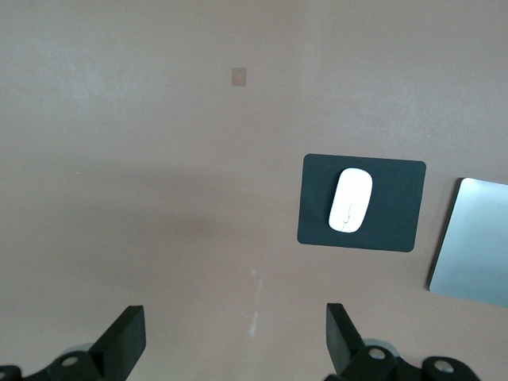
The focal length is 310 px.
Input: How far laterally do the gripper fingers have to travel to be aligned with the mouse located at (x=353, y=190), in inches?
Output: right 6.8 in
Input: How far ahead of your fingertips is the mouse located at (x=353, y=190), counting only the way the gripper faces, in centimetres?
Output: 35.3 cm
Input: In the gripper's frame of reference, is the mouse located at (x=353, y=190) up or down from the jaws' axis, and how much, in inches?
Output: up 1.4 in
